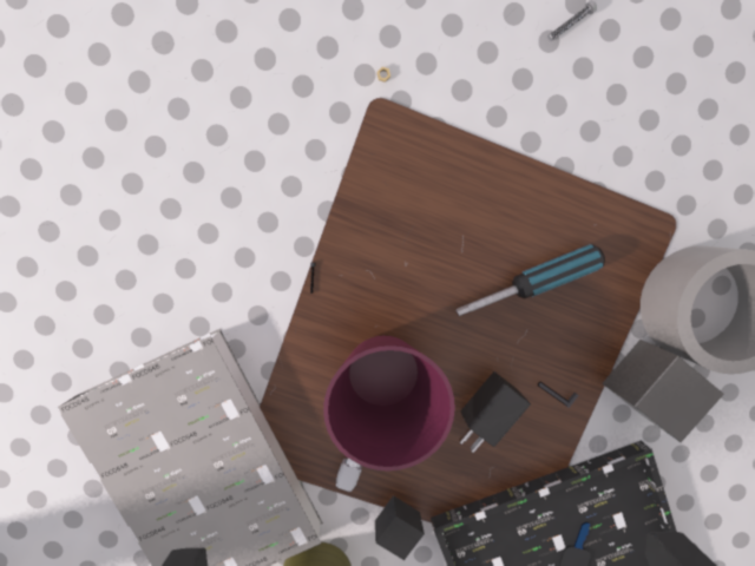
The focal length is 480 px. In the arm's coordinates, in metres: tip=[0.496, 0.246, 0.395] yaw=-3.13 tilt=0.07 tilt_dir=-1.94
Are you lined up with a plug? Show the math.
Plug: at (493, 410)
Where the gripper would land: (375, 298)
Gap right in the image ≈ 0.090 m
Gap up in the image ≈ -0.088 m
Image right, in the arm's axes = (cos(yaw), sin(yaw)) = (cos(-3.13), sin(-3.13)) = (-1.000, -0.012)
Image up, in the arm's axes = (-sin(yaw), cos(yaw)) = (0.012, -1.000)
Move = gap right × image right + gap up × image up = 0.090 × (-1.000, -0.012) + (-0.088) × (0.012, -1.000) = (-0.091, 0.087) m
Target = tip + move = (0.496, 0.246) + (-0.091, 0.087) = (0.405, 0.333) m
Length of the move = √((-0.091)² + 0.087²) = 0.126 m
Lined up (within 0.02 m)? 0.126 ≥ 0.02, so no
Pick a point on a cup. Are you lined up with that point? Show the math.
Cup: at (388, 406)
Where the gripper would land: (375, 298)
Gap right in the image ≈ 0.008 m
Gap up in the image ≈ -0.093 m
Image right, in the arm's axes = (cos(yaw), sin(yaw)) = (cos(-3.13), sin(-3.13)) = (-1.000, -0.012)
Image up, in the arm's axes = (-sin(yaw), cos(yaw)) = (0.012, -1.000)
Move = gap right × image right + gap up × image up = 0.008 × (-1.000, -0.012) + (-0.093) × (0.012, -1.000) = (-0.009, 0.093) m
Target = tip + move = (0.496, 0.246) + (-0.009, 0.093) = (0.487, 0.339) m
Length of the move = √((-0.009)² + 0.093²) = 0.093 m
Lined up (within 0.02 m)? 0.093 ≥ 0.02, so no
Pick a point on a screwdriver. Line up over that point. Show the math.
Screwdriver: at (546, 276)
Where the gripper would land: (375, 298)
Gap right in the image ≈ 0.137 m
Gap up in the image ≈ 0.016 m
Image right, in the arm's axes = (cos(yaw), sin(yaw)) = (cos(-3.13), sin(-3.13)) = (-1.000, -0.012)
Image up, in the arm's axes = (-sin(yaw), cos(yaw)) = (0.012, -1.000)
Move = gap right × image right + gap up × image up = 0.137 × (-1.000, -0.012) + 0.016 × (0.012, -1.000) = (-0.137, -0.018) m
Target = tip + move = (0.496, 0.246) + (-0.137, -0.018) = (0.359, 0.228) m
Length of the move = √((-0.137)² + (-0.018)²) = 0.138 m
Lined up to begin with (within 0.02 m)? 0.138 ≥ 0.02, so no
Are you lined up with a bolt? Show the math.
Bolt: at (312, 282)
Where the gripper would land: (375, 298)
Gap right in the image ≈ -0.052 m
Gap up in the image ≈ 0.017 m
Image right, in the arm's axes = (cos(yaw), sin(yaw)) = (cos(-3.13), sin(-3.13)) = (-1.000, -0.012)
Image up, in the arm's axes = (-sin(yaw), cos(yaw)) = (0.012, -1.000)
Move = gap right × image right + gap up × image up = -0.052 × (-1.000, -0.012) + 0.017 × (0.012, -1.000) = (0.052, -0.016) m
Target = tip + move = (0.496, 0.246) + (0.052, -0.016) = (0.548, 0.230) m
Length of the move = √(0.052² + (-0.016)²) = 0.054 m
Lined up (within 0.02 m)? 0.054 ≥ 0.02, so no
